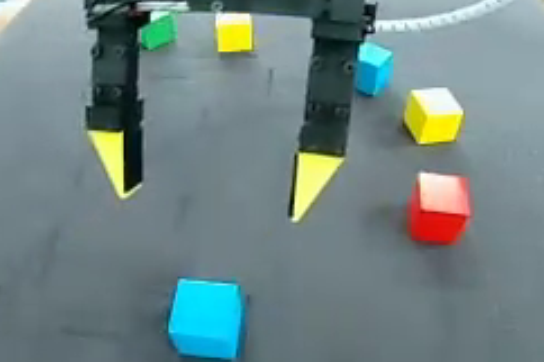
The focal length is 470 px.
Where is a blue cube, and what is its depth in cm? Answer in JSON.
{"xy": [205, 322], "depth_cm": 21.7}
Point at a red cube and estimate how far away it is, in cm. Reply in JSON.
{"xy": [441, 210], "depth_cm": 26.7}
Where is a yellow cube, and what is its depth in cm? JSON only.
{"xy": [430, 113], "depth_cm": 31.9}
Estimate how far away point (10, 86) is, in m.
0.363
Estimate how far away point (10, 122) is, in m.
0.333
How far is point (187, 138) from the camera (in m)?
0.330
